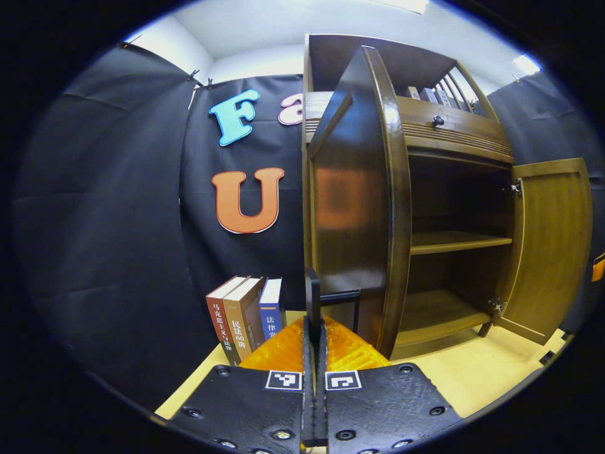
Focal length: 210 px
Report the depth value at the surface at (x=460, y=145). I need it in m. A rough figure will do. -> 0.30 meters
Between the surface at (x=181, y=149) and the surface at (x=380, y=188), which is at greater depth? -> The surface at (x=181, y=149)
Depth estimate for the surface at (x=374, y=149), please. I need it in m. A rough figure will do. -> 0.13 meters
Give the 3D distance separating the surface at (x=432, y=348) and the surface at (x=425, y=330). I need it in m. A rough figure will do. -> 0.08 meters
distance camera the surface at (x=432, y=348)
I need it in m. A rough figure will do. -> 0.39 meters
